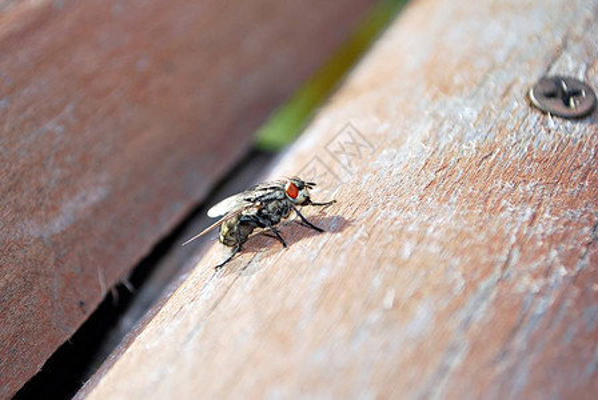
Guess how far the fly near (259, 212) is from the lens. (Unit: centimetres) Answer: 8.5 cm
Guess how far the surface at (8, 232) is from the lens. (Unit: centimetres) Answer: 7.1 cm
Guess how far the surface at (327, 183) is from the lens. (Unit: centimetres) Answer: 7.7 cm
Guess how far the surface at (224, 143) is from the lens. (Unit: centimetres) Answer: 9.3 cm
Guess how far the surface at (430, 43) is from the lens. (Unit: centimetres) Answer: 9.3 cm
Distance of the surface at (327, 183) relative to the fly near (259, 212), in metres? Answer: 0.010 m
